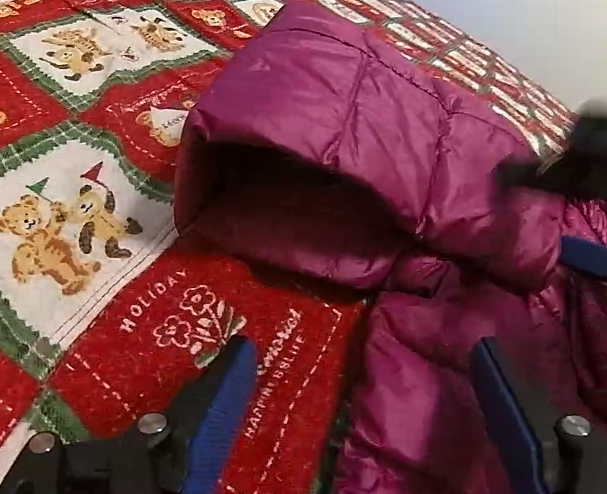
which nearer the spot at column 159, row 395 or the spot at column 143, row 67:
spot at column 159, row 395
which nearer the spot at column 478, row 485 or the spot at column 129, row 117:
spot at column 478, row 485
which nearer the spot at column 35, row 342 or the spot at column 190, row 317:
spot at column 35, row 342
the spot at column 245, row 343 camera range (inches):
4.2
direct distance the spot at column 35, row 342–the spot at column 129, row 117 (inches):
4.7
